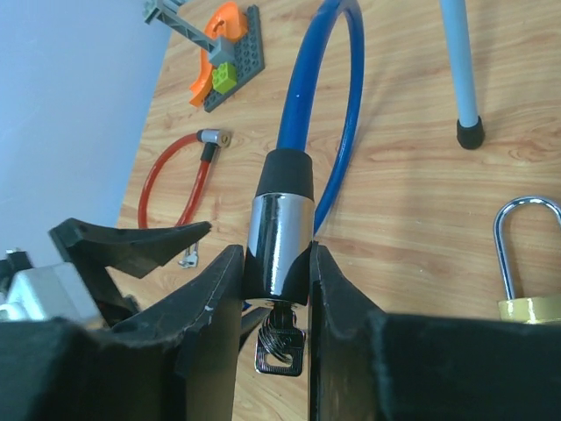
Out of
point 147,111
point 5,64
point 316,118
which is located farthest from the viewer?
point 147,111

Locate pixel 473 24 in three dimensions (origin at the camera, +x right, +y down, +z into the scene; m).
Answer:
(0.171, -0.165, 0.326)

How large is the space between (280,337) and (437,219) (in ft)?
0.74

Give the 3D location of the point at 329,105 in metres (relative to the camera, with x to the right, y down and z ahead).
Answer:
(0.055, -0.118, 0.424)

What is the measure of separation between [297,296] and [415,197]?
233mm

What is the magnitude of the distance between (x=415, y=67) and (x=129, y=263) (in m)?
0.31

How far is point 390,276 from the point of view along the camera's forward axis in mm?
324

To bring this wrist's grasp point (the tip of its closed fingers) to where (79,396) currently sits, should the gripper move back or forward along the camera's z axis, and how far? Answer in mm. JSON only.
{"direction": "back", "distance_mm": 111}

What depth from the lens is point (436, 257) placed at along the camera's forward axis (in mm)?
300

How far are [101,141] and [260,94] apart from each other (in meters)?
0.42

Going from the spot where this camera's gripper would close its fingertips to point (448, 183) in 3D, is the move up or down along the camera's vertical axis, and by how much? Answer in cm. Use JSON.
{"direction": "up", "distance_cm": 3.9}

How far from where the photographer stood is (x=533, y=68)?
0.28 metres

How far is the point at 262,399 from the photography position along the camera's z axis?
38.7 cm

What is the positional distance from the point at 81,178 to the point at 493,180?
72.4 cm

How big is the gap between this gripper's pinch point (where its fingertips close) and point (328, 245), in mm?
235

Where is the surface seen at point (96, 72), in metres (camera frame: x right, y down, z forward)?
(-0.366, -0.275, 0.748)

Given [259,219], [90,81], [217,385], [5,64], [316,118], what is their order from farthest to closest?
[90,81] → [5,64] → [316,118] → [259,219] → [217,385]

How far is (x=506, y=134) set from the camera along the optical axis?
0.938 feet

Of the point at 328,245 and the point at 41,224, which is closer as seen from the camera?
the point at 328,245

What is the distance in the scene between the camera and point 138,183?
2.368 ft

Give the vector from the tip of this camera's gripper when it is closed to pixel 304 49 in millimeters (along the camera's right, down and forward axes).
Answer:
(15, -89, 19)

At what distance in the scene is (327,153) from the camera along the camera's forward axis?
408mm

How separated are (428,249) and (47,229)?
0.69m

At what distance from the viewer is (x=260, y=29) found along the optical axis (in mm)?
558

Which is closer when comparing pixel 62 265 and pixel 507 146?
pixel 62 265

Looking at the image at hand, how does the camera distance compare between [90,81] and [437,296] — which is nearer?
[437,296]

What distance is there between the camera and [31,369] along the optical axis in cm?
3.2
